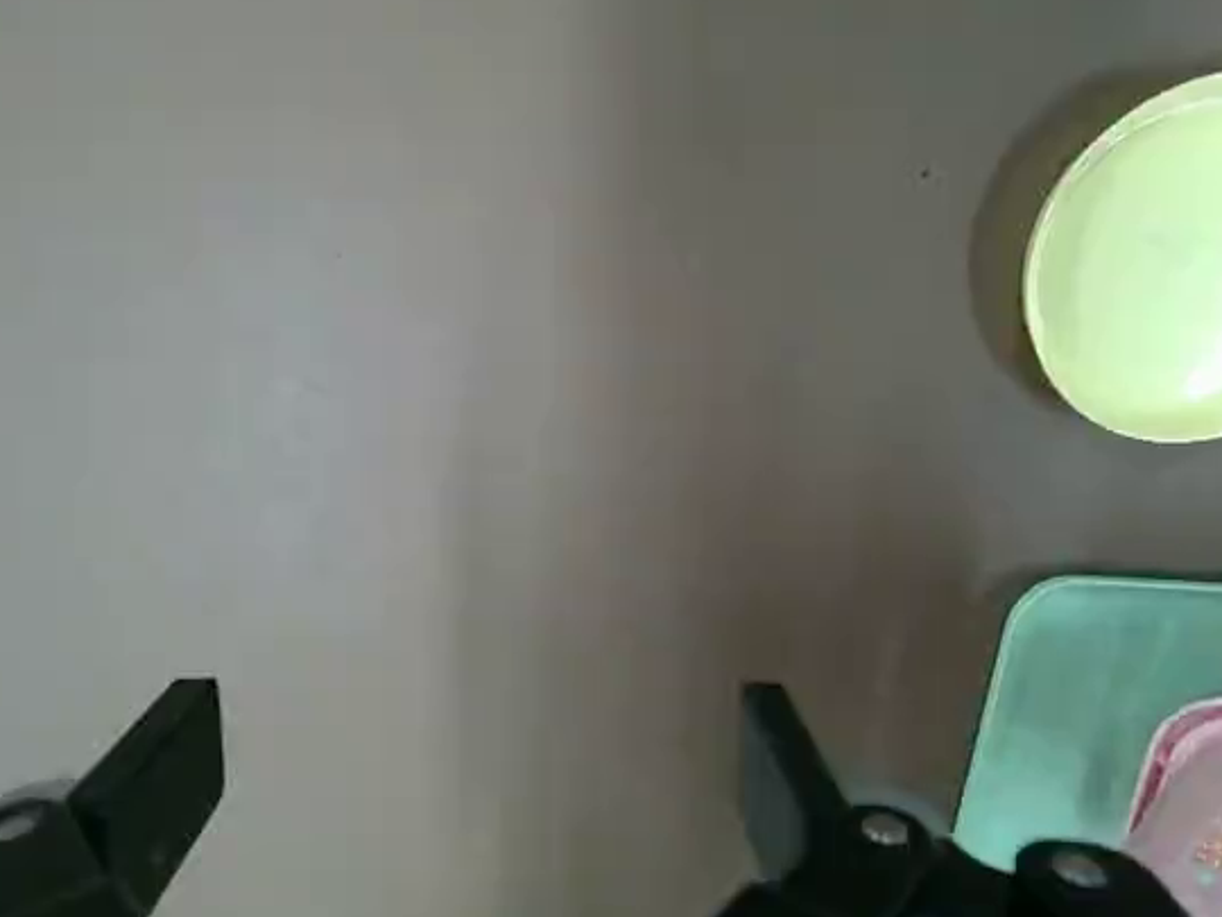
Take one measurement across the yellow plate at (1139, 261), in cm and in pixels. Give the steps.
True size ≈ 17.0 cm
Edge pixels: (1137, 109), (1137, 438)
Size in the image = 438 - 109 = 329 px
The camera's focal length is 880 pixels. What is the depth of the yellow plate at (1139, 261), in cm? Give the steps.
Depth = focal length · true size / size in the image = 880 · 17.0 / 329 = 45.5 cm
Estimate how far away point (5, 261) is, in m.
0.454
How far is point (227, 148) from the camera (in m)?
0.439
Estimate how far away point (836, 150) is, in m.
0.441
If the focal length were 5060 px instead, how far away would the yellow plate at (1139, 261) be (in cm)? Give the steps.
Depth = focal length · true size / size in the image = 5060 · 17.0 / 329 = 261.5 cm
